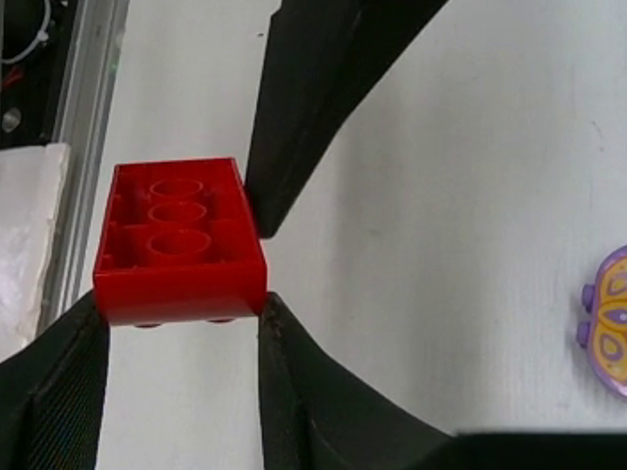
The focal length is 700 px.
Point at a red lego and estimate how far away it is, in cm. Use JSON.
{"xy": [180, 257], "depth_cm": 13.4}
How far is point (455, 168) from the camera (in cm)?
36.0
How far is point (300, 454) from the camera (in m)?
0.081
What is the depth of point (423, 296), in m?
0.350
